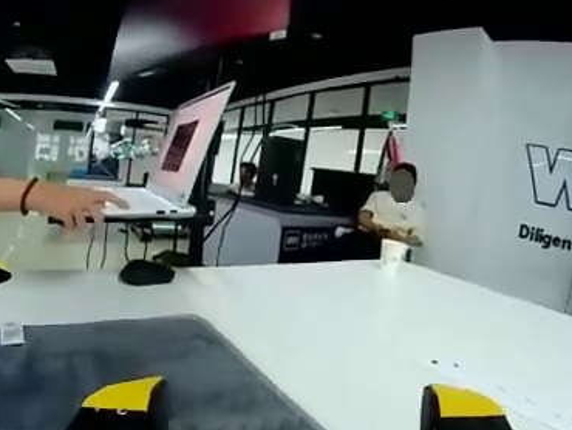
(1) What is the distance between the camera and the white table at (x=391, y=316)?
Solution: Roughly 54 centimeters.
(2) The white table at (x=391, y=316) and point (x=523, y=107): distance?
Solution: Roughly 251 centimeters.
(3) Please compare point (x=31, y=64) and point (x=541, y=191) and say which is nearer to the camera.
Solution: Point (x=541, y=191).
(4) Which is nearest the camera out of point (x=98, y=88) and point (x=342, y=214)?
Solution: Point (x=342, y=214).
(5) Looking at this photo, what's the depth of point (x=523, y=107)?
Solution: Roughly 202 centimeters.
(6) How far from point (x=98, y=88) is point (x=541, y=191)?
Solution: Roughly 628 centimeters.
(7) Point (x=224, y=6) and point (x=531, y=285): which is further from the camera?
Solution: Point (x=531, y=285).
